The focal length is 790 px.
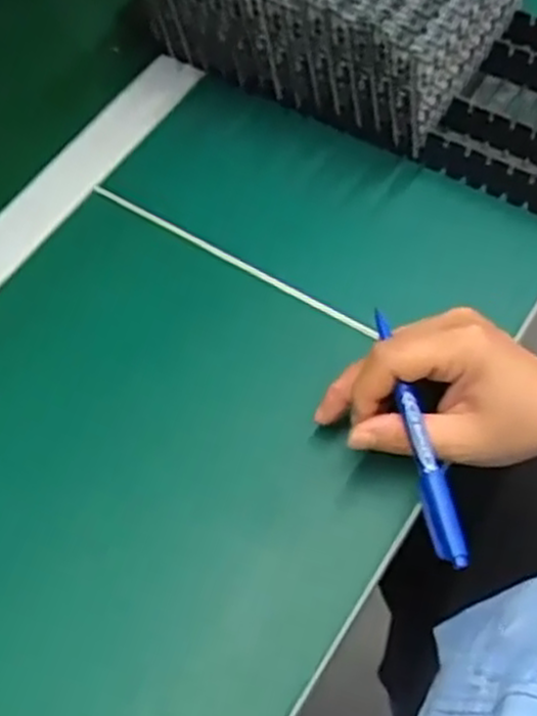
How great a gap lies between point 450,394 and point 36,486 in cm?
30.4

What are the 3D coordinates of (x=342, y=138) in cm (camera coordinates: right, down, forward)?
(5.2, -15.4, 55.5)

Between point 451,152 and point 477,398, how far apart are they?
20.1cm

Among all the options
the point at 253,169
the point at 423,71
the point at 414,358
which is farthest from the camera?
the point at 253,169

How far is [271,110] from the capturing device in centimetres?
56.3

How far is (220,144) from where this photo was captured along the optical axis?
1.739 ft

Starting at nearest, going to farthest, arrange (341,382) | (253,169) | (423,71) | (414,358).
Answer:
(414,358) → (341,382) → (423,71) → (253,169)

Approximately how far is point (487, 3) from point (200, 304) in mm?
271

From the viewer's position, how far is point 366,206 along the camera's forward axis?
543 millimetres

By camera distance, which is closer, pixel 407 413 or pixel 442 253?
pixel 407 413

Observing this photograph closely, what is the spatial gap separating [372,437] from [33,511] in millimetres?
265

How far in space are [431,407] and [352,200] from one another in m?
0.20

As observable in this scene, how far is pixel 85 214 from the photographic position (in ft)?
1.82

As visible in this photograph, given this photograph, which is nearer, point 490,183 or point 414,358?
point 414,358

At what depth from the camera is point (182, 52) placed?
1.931 ft

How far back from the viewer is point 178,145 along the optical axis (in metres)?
0.53

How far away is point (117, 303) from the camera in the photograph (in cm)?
55.4

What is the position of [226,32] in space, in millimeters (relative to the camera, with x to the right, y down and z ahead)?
(-27, -217, 535)

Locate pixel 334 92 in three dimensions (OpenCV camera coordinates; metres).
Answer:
(0.045, -0.176, 0.525)

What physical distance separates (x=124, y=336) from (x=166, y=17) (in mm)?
221

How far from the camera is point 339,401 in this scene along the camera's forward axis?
42.7cm

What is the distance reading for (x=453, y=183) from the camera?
52.7 centimetres

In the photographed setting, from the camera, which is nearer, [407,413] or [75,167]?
[407,413]
